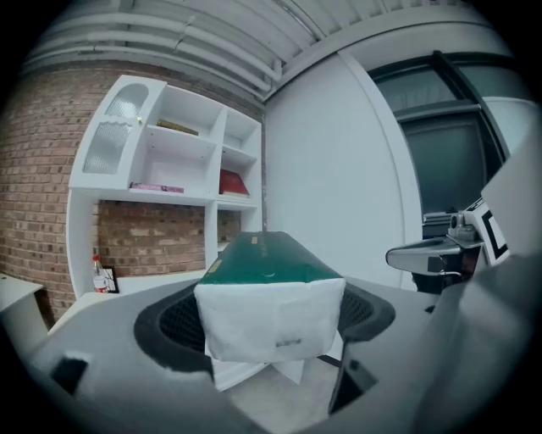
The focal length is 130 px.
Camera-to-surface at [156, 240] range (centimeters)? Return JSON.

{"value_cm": 63.0}

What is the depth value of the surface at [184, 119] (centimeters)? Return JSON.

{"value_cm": 67.8}

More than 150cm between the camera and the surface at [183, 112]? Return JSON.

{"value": false}

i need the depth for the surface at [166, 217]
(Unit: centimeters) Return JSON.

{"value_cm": 68.3}

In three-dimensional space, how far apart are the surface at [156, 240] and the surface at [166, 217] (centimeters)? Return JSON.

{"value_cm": 15.9}

